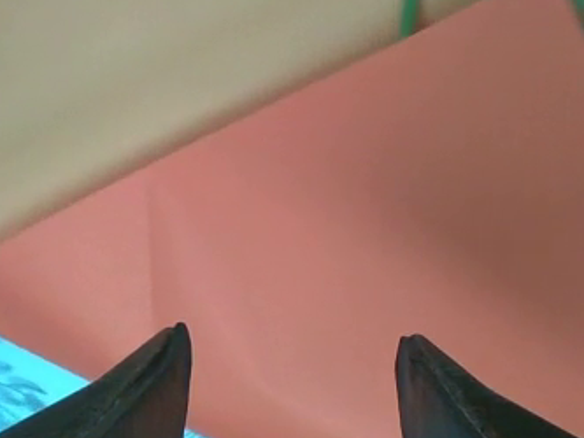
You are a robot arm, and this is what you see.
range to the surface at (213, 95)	0.259 meters
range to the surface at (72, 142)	0.275 meters
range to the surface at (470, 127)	0.234 meters
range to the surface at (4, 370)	0.288 meters
